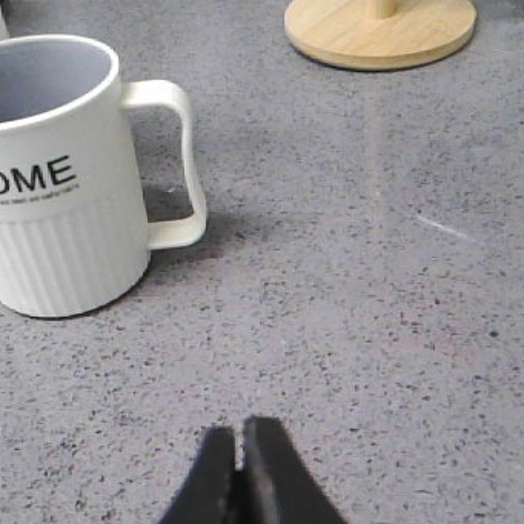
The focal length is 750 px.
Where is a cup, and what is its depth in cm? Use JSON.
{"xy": [22, 122], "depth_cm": 26.9}
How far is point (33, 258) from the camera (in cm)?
30.8
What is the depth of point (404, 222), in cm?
36.0
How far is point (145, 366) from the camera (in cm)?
30.4
